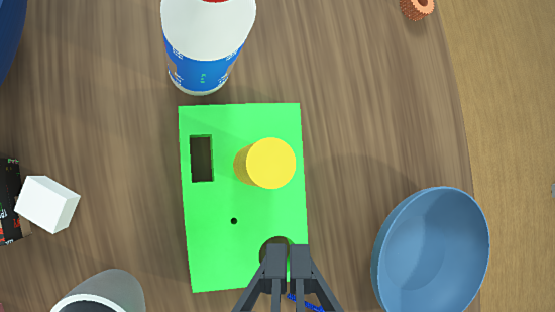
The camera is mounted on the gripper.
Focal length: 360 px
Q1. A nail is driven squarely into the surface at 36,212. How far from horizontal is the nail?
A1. about 90°

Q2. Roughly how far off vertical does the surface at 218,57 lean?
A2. about 0°

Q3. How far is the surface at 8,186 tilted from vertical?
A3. about 0°

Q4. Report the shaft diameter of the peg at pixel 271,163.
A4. about 3.1 cm

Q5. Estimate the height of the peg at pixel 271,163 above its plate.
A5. about 6.0 cm

